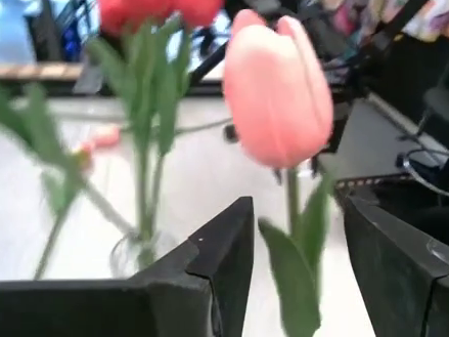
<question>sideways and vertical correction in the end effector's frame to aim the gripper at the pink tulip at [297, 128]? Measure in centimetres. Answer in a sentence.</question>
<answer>The alignment correction needed for the pink tulip at [297, 128] in the gripper's own frame is 0.1 centimetres left and 2.7 centimetres up.</answer>
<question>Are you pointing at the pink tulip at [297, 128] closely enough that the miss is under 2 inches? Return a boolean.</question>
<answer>true</answer>
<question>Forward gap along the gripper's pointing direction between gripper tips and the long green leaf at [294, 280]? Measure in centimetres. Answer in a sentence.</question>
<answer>The long green leaf at [294, 280] lies ahead of the gripper tips, along the gripper axis, by 0.5 centimetres.</answer>
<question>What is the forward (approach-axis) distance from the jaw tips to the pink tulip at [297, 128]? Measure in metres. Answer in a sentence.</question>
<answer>The forward offset of the pink tulip at [297, 128] from the gripper's fingertips along the tool axis is 0.006 metres.</answer>
